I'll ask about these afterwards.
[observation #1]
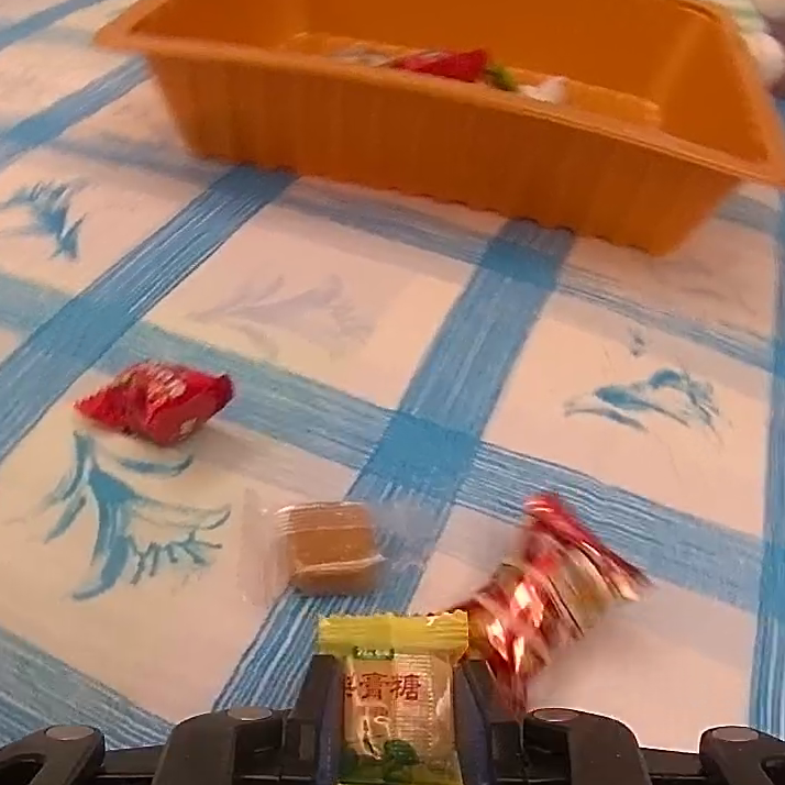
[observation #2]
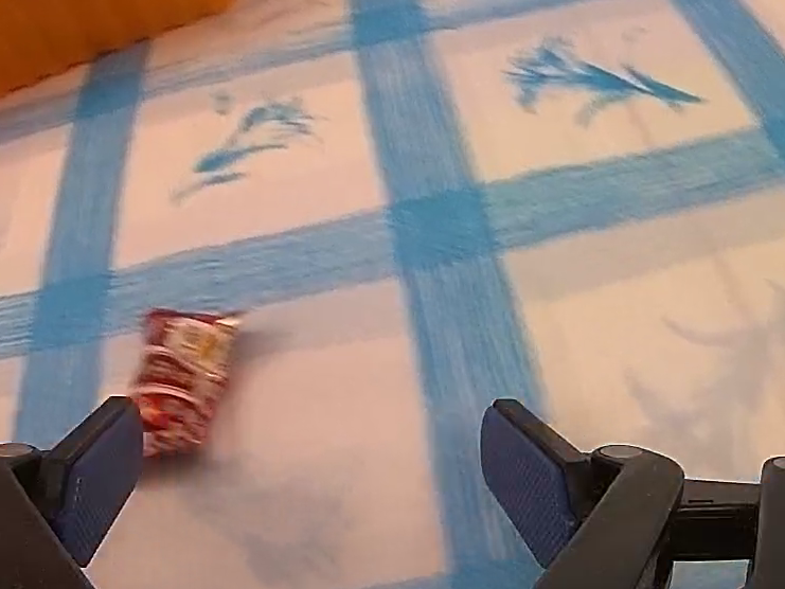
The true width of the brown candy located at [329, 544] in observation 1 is 2 centimetres.
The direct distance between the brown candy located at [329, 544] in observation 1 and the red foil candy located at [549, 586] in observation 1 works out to 5 centimetres.
